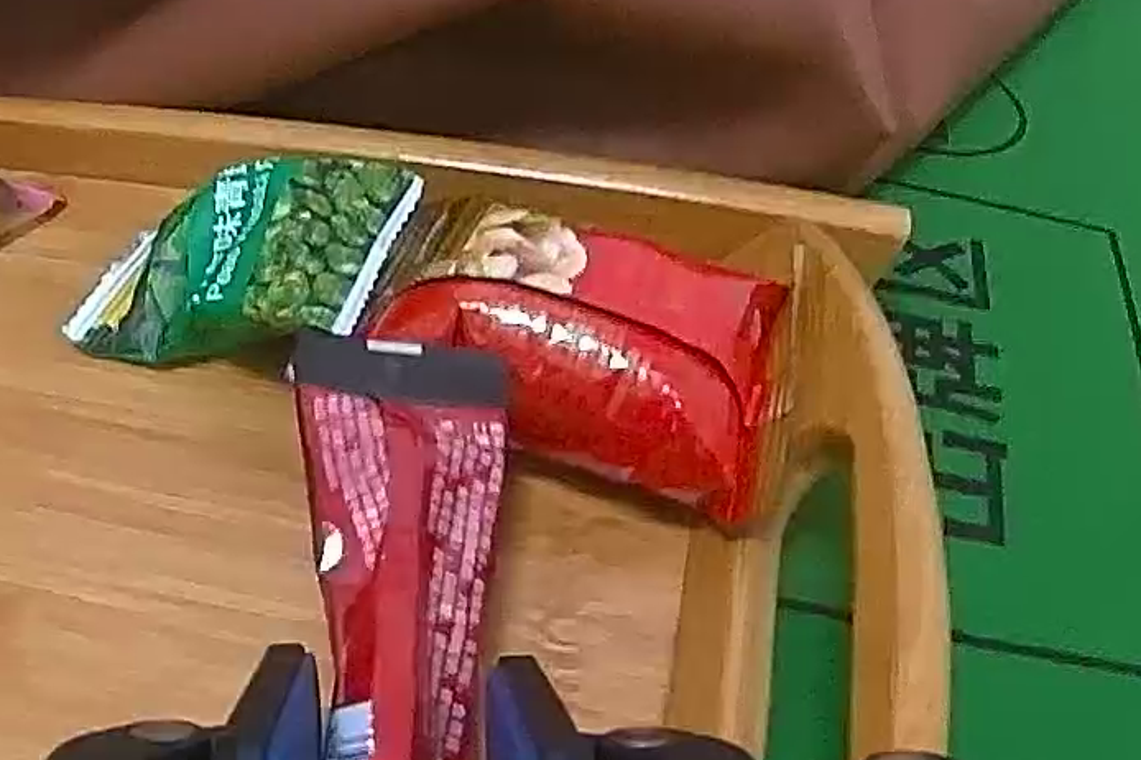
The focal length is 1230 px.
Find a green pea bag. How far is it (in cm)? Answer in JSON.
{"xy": [255, 259], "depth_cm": 23.5}
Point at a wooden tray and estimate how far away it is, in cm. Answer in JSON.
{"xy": [883, 384], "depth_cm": 19.8}
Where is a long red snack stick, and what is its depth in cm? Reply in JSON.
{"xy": [403, 517], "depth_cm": 17.1}
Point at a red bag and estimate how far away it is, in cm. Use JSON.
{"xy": [586, 366], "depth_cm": 20.9}
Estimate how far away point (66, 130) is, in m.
0.298
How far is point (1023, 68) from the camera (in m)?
0.381
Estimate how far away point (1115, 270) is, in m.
0.295
